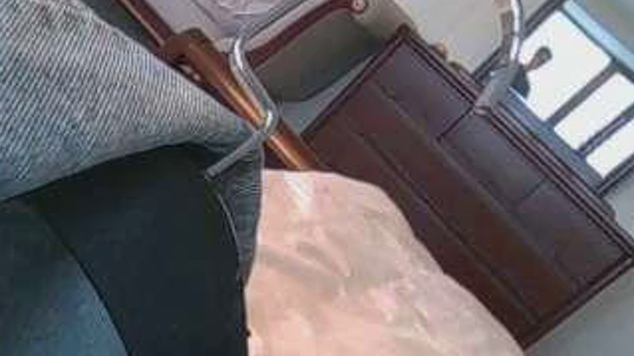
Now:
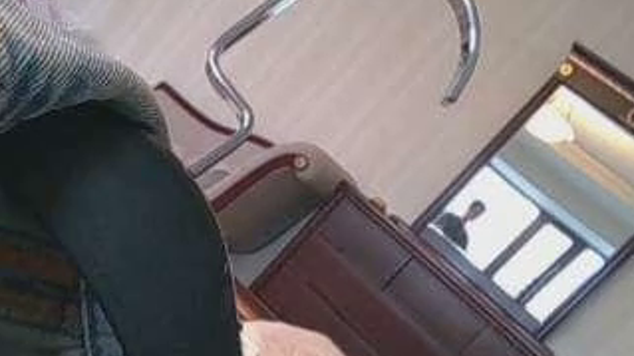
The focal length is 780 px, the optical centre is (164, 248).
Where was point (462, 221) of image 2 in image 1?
[525, 69]
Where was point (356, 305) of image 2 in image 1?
[409, 157]
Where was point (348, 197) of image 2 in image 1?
[408, 43]
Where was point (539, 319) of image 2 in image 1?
[601, 173]
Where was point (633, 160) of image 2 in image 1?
out of view
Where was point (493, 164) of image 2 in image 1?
[566, 7]
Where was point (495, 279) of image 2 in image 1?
[557, 130]
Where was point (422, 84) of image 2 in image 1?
out of view
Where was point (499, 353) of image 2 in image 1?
[556, 208]
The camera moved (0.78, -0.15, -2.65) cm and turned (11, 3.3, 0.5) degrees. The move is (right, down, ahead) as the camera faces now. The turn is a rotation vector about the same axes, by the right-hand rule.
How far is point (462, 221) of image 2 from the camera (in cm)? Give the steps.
Same point in image 1: (525, 69)
Lens distortion: small
With the camera's turn undone = (525, 69) rotated by (-11, -3.3, -0.5) degrees = (463, 221)
Shift in x = 463 − 462 = 1 px, too small to triangulate
Depth by eye ≈ 319.8 cm
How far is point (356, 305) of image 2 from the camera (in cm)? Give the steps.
Same point in image 1: (409, 157)
Lens distortion: small
With the camera's turn undone = (409, 157) rotated by (-11, -3.3, -0.5) degrees = (359, 306)
Shift in x = 359 − 356 = 3 px, too small to triangulate
Depth by eye ≈ 293.8 cm
